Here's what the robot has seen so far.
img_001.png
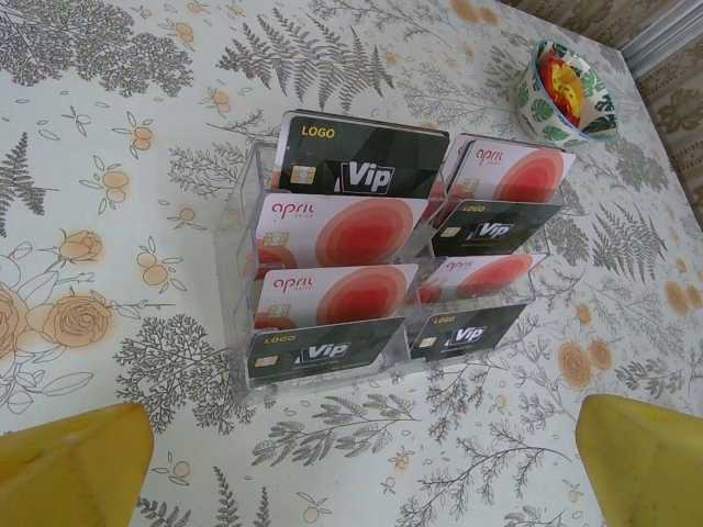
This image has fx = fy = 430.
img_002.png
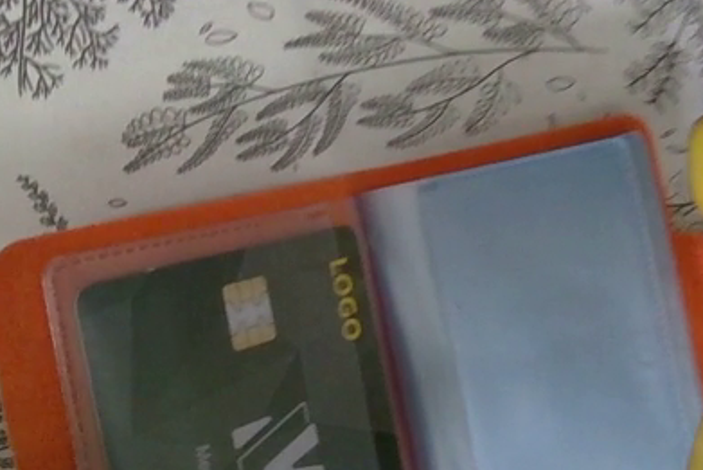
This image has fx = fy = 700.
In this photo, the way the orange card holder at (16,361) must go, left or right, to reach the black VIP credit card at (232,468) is right.
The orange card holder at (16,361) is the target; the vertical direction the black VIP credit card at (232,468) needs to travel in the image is up.
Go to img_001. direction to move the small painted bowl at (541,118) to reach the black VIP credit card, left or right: left
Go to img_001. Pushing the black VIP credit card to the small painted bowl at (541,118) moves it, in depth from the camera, farther
